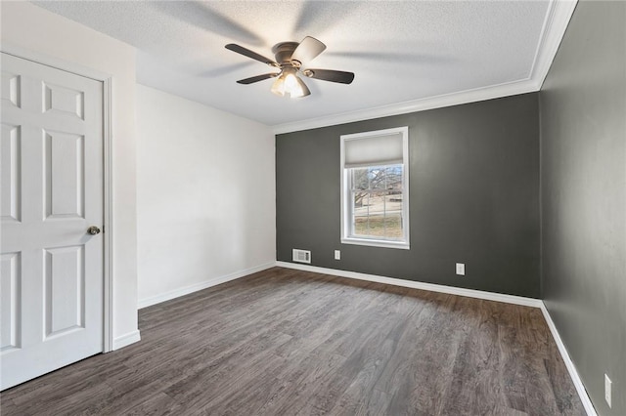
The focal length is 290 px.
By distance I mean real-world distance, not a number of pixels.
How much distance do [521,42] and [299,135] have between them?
10.5ft

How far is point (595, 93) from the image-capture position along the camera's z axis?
5.11ft

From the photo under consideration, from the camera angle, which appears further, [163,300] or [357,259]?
[357,259]

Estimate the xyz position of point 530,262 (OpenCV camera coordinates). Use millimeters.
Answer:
(2410, 601, 3230)

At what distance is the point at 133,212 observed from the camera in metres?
2.48

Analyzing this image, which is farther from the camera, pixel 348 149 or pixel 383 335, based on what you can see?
pixel 348 149

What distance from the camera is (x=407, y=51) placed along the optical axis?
2.53 meters

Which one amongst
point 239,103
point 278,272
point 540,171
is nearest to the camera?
point 540,171

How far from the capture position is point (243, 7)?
1.96m

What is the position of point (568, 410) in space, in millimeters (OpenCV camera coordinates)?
(1456, 1155, 1660)

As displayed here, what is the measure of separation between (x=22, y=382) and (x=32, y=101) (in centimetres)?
187

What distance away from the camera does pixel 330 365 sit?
214 centimetres

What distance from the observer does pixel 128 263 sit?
2.45m

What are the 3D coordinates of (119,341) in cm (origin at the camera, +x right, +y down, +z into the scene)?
(-157, 109, 238)

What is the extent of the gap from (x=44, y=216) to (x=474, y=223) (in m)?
4.13

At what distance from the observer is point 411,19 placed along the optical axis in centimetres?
208

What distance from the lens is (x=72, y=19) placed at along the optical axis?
211 cm

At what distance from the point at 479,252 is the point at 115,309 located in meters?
3.80

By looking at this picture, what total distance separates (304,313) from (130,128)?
2.40 m

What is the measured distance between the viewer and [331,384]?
1924 mm

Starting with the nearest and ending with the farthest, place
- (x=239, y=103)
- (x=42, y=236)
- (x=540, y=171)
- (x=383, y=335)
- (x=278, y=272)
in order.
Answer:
1. (x=42, y=236)
2. (x=383, y=335)
3. (x=540, y=171)
4. (x=239, y=103)
5. (x=278, y=272)

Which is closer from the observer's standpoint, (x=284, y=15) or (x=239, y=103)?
(x=284, y=15)

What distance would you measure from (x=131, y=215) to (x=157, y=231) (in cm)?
106
